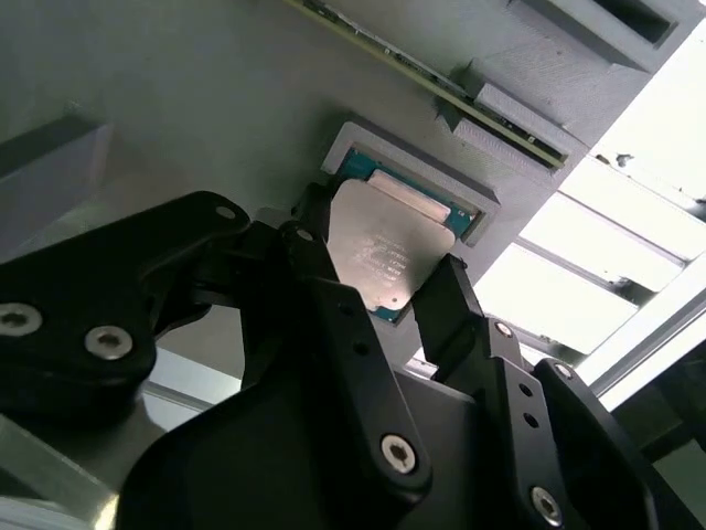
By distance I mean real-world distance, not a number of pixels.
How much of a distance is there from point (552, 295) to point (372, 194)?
0.095 m

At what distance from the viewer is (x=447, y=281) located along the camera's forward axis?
0.464ft

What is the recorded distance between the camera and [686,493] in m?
1.401

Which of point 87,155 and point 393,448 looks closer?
point 393,448

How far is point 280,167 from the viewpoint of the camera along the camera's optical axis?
0.149 meters

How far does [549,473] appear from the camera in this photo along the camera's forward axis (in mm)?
73

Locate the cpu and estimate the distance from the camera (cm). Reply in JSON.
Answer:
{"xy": [386, 248], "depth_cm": 14.4}

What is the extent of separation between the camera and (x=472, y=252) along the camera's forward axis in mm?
162

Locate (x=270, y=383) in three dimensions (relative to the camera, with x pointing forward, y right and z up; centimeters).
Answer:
(7.4, -1.4, -2.1)

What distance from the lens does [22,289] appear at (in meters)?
0.062

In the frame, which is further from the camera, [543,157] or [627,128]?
[627,128]

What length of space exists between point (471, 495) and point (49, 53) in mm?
165

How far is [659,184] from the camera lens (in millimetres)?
154

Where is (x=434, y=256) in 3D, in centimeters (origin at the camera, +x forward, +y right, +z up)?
(14.6, 2.8, 0.2)

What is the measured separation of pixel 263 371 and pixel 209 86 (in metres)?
0.094

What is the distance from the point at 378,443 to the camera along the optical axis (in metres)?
0.061

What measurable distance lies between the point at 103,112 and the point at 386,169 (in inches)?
3.74

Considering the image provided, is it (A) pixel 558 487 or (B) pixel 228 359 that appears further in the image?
(B) pixel 228 359
